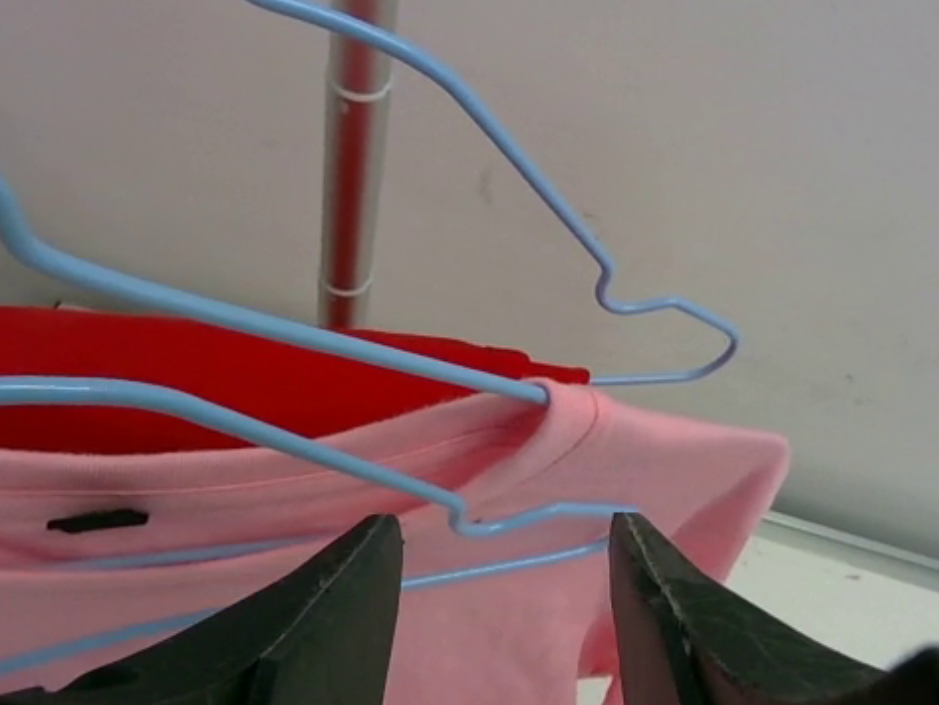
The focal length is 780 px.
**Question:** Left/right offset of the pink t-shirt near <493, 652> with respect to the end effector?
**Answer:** About 9mm left.

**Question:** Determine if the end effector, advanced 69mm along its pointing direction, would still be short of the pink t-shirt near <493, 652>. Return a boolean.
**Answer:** False

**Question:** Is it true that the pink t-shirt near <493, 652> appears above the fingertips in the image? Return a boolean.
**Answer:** False.

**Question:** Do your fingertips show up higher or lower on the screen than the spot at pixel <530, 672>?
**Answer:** In the picture, the fingertips appear higher than the spot at pixel <530, 672>.

